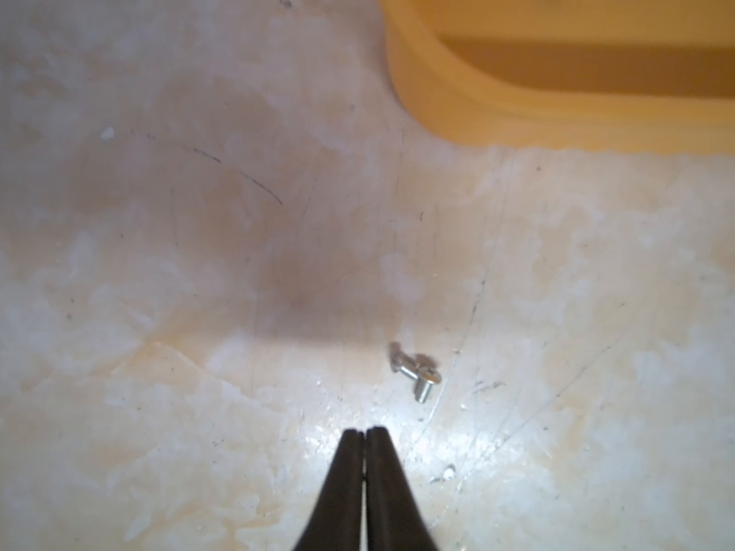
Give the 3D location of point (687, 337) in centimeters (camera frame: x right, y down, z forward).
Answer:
(15.3, 2.8, 15.2)

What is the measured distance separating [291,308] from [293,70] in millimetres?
103

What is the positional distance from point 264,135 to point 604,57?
15.5 cm

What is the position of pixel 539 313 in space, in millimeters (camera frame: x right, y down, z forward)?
(82, 17, 150)

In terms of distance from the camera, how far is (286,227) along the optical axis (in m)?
0.145

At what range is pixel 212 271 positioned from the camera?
0.479 feet

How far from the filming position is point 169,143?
5.57 inches

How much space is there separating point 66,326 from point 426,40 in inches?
7.55

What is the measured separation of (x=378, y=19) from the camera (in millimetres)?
139

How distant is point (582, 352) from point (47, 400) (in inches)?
10.30

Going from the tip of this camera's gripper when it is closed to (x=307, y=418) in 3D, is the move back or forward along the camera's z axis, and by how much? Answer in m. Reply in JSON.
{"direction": "forward", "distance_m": 0.056}

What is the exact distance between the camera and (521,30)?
13.6 centimetres

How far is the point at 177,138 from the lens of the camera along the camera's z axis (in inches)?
5.56

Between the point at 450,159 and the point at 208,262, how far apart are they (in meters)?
0.123

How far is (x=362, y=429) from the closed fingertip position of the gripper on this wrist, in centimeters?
6.0

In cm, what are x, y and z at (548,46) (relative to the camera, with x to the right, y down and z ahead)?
(8.0, -9.5, 13.7)

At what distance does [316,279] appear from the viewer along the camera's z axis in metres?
0.147

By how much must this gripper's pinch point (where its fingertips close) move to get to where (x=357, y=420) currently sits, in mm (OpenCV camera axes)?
(-3, 17, 56)

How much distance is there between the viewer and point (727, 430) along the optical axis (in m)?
0.155

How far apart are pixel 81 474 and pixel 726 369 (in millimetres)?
319

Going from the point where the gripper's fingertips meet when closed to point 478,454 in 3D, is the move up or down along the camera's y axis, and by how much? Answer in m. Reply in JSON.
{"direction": "down", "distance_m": 0.033}

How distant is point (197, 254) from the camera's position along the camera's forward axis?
14.5 cm

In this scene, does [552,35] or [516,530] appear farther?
[516,530]
